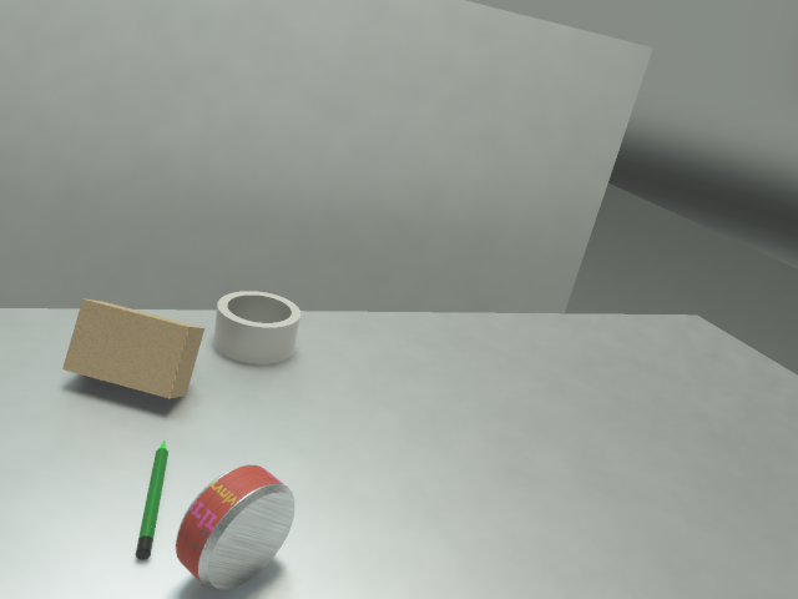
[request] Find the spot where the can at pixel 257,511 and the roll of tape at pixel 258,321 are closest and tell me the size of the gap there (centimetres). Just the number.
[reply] 27.2
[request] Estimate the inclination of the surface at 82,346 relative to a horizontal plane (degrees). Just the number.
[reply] 64
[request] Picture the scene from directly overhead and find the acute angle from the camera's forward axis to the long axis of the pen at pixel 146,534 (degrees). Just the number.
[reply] 16
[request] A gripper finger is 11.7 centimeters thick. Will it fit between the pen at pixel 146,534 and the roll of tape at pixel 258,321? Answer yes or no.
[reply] Yes
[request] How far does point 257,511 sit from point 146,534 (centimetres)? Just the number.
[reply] 10.2
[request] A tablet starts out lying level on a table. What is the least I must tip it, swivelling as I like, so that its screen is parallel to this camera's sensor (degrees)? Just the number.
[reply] 68
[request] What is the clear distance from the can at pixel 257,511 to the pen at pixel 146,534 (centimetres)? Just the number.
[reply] 3.1
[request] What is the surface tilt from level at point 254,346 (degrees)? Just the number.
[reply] 90
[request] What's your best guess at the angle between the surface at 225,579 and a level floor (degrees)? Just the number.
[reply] 90
